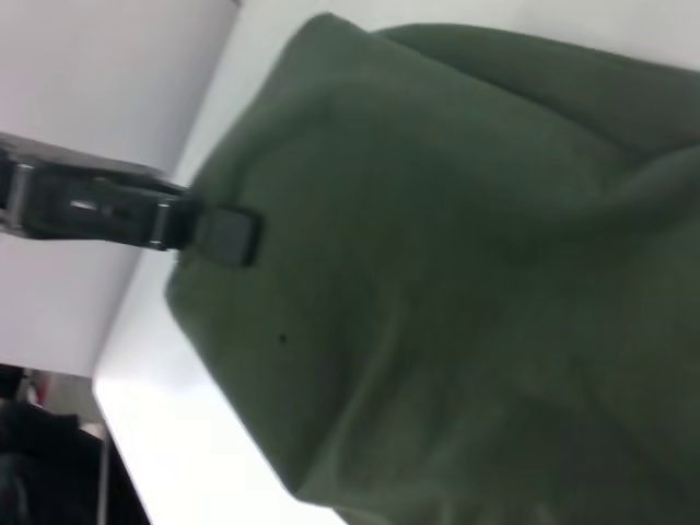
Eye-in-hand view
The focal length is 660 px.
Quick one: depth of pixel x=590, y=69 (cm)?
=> Somewhere near 26.4 centimeters.
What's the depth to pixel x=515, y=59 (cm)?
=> Depth: 29.1 centimeters.
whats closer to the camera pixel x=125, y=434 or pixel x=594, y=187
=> Pixel x=594, y=187, by the look of it.
